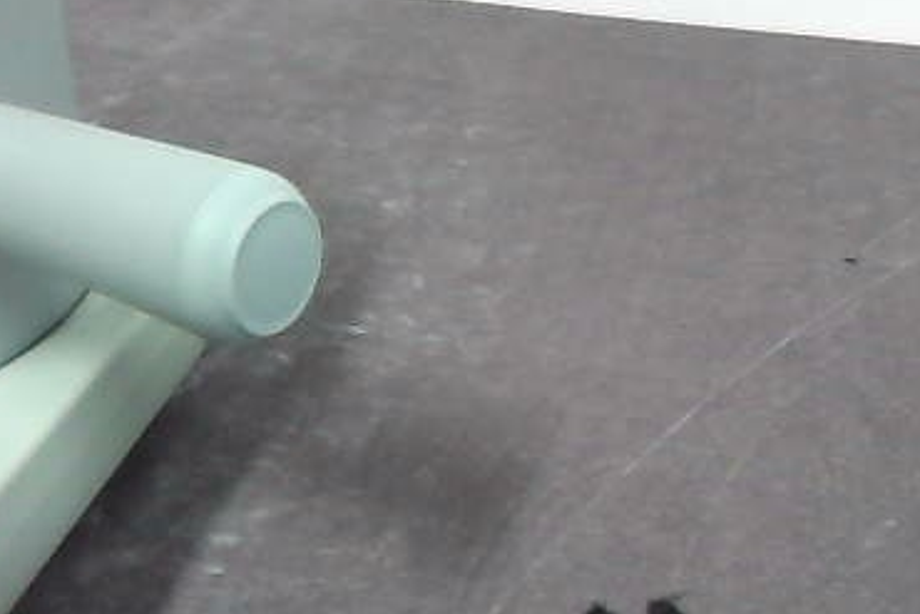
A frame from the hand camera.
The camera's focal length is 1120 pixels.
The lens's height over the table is twenty-one centimetres.
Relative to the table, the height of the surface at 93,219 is eleven centimetres.
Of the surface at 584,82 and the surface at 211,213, the surface at 211,213 is higher.
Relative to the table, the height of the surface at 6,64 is twelve centimetres.
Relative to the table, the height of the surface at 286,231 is eleven centimetres.
